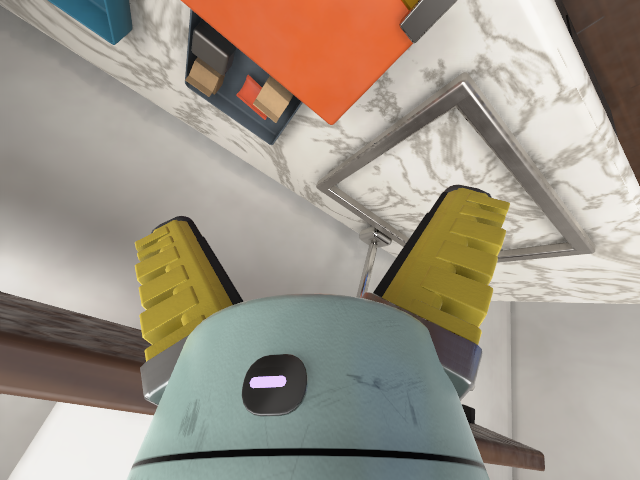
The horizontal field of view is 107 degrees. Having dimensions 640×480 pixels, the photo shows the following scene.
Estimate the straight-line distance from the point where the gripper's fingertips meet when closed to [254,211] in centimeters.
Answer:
75.0

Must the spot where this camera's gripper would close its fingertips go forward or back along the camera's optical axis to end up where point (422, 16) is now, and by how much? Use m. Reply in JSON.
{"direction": "forward", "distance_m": 0.113}

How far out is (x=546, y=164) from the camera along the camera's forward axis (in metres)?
0.473

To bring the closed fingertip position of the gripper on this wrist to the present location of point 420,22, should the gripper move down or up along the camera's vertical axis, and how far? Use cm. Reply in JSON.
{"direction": "up", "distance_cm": 20.9}

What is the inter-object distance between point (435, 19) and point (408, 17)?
0.084 ft

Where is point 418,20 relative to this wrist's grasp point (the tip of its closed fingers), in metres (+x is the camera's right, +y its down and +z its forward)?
(0.099, -0.210, 0.117)

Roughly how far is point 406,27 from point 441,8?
3.2 cm

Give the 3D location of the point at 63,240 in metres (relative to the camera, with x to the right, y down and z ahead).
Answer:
(-0.607, 0.001, 0.562)

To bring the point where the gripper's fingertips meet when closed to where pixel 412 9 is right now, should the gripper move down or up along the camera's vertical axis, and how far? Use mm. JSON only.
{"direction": "up", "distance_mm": 217}

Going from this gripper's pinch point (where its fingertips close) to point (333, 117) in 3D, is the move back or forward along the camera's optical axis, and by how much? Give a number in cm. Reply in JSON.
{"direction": "forward", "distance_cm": 25.3}

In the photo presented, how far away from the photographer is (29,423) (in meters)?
0.486

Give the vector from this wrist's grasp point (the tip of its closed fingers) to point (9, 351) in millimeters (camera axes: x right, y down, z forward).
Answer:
(-296, 114, 110)

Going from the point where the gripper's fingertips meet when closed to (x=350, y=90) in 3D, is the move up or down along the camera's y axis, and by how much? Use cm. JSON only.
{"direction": "up", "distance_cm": 19.8}

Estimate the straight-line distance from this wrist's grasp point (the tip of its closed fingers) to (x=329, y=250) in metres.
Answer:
0.849

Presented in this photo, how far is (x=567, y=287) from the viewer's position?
0.854 meters

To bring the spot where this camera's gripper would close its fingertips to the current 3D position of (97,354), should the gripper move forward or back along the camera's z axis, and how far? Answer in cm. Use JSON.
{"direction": "forward", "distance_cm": 14.5}

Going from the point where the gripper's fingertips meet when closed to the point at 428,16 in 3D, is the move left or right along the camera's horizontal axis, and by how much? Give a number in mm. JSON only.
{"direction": "right", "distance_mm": 107}

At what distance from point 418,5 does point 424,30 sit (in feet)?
0.072

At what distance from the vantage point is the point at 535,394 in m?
1.416

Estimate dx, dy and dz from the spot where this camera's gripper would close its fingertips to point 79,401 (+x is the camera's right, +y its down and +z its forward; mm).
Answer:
(-248, 174, 129)
